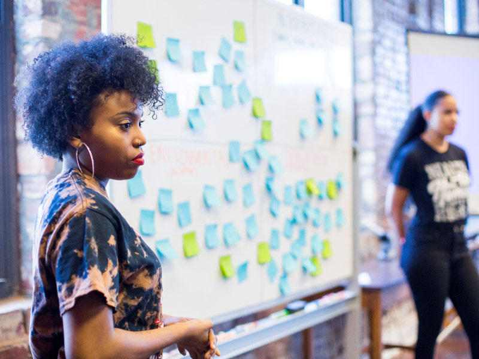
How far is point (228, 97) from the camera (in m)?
1.750
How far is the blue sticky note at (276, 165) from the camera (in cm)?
196.5
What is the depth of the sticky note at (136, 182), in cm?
145.1
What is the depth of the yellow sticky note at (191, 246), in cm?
160.8
